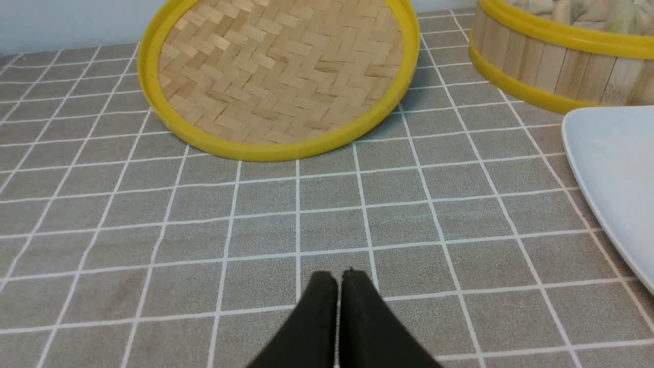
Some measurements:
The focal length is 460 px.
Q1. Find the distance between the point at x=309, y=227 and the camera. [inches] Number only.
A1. 12

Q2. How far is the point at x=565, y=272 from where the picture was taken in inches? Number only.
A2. 11

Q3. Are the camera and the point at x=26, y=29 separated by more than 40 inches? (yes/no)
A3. No.

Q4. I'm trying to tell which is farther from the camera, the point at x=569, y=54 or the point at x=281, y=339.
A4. point at x=569, y=54

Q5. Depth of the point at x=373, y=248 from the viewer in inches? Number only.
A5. 12

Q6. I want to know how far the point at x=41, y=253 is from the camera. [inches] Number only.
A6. 12

